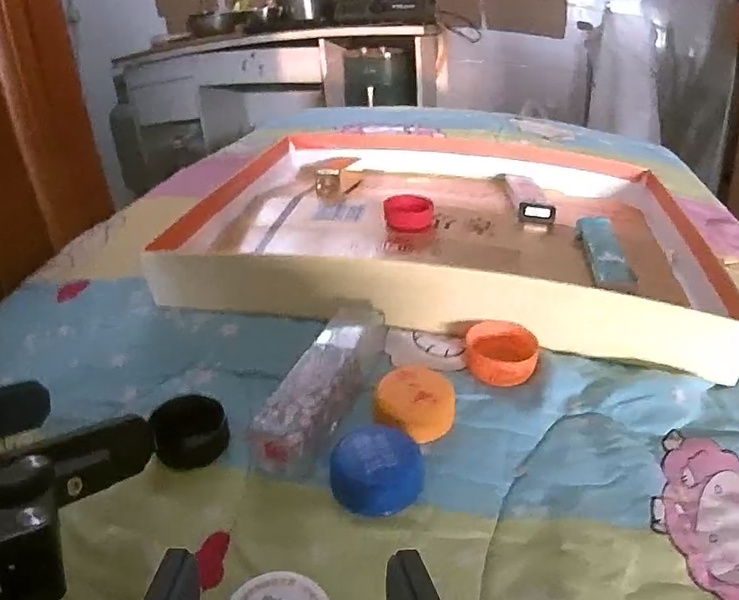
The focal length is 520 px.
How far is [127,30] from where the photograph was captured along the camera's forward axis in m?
2.212

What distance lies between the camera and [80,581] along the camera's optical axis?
0.126 metres

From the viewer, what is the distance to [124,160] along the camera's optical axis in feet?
7.496

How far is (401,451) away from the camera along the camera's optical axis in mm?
156

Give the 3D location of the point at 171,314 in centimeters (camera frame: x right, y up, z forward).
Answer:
(-10.0, -0.5, 25.3)

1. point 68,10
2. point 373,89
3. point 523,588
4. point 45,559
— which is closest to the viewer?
point 45,559

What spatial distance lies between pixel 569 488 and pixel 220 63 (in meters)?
1.933

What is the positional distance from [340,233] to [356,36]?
5.175 feet

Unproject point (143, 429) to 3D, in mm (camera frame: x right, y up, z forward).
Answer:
(-67, -37, 142)

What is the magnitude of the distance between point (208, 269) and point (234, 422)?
84 mm

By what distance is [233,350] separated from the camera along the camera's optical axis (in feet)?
0.742

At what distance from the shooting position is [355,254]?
0.292 metres

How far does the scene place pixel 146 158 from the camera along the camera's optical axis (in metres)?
2.082

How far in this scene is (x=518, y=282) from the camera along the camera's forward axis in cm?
20.8

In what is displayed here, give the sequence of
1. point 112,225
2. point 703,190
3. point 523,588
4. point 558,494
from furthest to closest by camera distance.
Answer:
1. point 703,190
2. point 112,225
3. point 558,494
4. point 523,588

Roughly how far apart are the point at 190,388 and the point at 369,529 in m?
0.101

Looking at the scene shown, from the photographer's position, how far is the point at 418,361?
0.706 feet

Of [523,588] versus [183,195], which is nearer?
[523,588]

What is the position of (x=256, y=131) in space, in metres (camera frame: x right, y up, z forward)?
(-0.130, 0.213, 0.613)

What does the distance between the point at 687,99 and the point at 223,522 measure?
73.68 inches

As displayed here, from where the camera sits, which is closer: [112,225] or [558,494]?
[558,494]

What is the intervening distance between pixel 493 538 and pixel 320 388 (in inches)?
3.02
